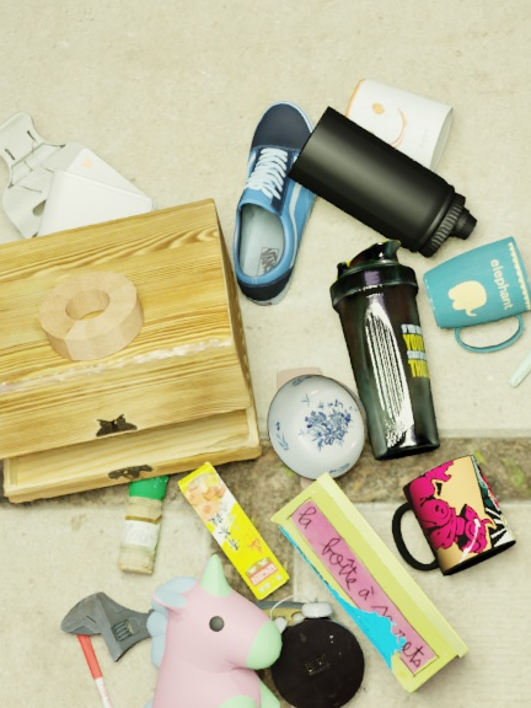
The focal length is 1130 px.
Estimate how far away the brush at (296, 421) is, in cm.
122.1
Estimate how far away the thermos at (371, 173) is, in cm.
121.1
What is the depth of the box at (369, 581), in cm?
112.3
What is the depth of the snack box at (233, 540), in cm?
116.4
